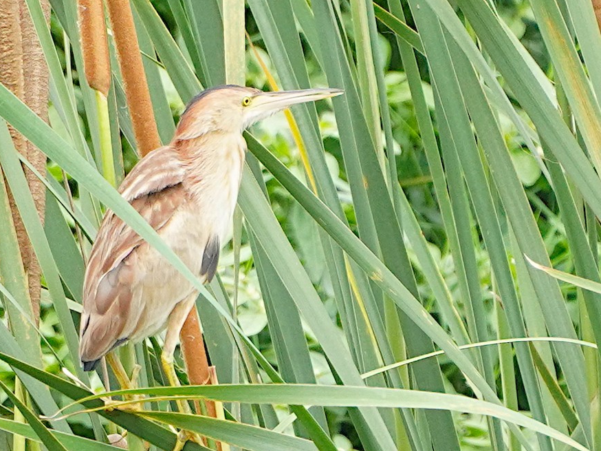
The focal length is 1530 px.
> Which is closer: the yellow bittern, the brown cattail spike near (129,58)?
The brown cattail spike
> What distance separates the surface at (203,232) from the camera in cm?
91.8 centimeters
> Let me know whether the surface at (115,261) is farther from the camera than 200 centimeters. Answer yes or no.
No
> what is distance of the surface at (153,180) to the camera
In cm, please.
90.2 centimeters
> What's the distance from my viewpoint to the surface at (188,246) in cm?
90.6 centimeters
